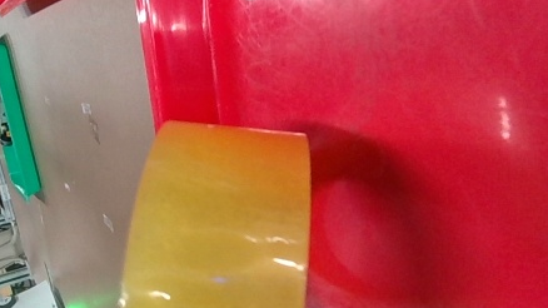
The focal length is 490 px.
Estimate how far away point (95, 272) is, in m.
0.696
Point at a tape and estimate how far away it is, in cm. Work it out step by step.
Position in the image: (215, 276)
Endpoints: (124, 268), (305, 291)
Apparent size = sqrt((305 - 124)^2 + (291 - 268)^2) = 182 px
Actual size ≈ 4.6 cm
Distance = focal length * actual size / apparent size = 490 * 4.6 / 182 = 12.4 cm
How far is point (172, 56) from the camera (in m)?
0.248
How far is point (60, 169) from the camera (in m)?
0.739
